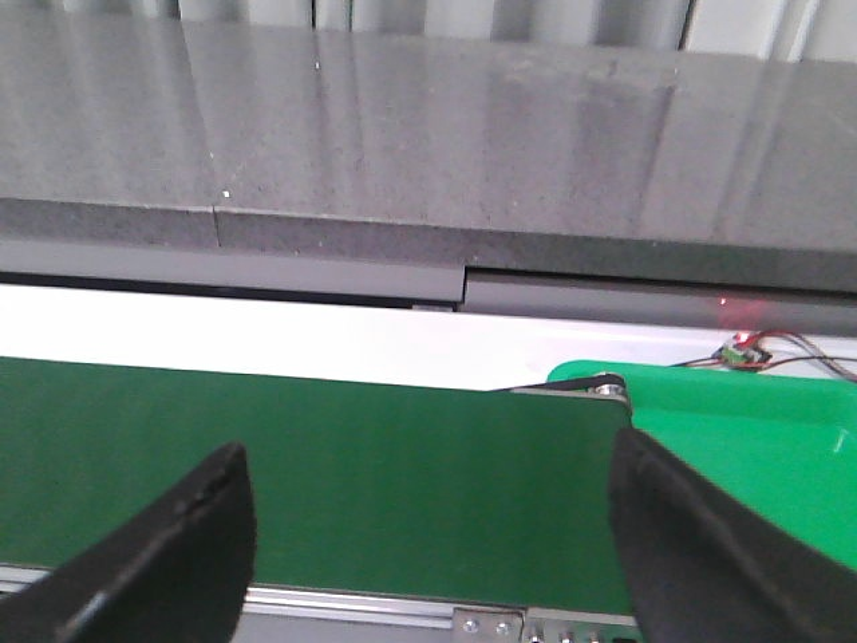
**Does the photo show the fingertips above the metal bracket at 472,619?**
yes

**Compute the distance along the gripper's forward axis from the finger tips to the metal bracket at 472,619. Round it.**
15 centimeters

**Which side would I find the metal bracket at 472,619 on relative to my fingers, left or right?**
right

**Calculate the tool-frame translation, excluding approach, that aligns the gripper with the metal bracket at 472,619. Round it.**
right 2 centimeters, down 18 centimeters

